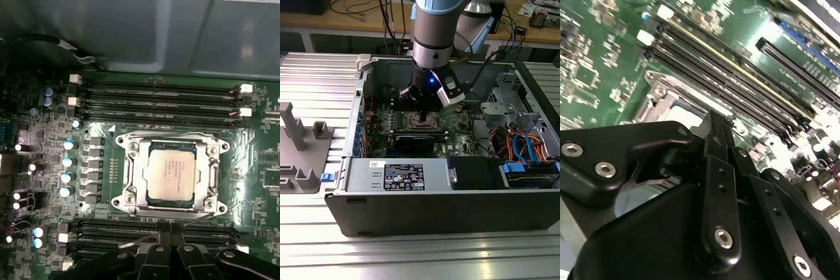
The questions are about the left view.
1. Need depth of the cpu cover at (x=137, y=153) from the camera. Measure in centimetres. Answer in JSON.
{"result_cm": 21}
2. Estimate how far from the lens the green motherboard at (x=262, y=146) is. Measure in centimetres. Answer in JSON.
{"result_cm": 20}
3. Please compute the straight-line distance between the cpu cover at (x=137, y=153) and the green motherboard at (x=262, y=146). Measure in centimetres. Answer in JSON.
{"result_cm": 11}
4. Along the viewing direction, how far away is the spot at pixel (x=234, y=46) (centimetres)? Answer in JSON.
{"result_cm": 15}
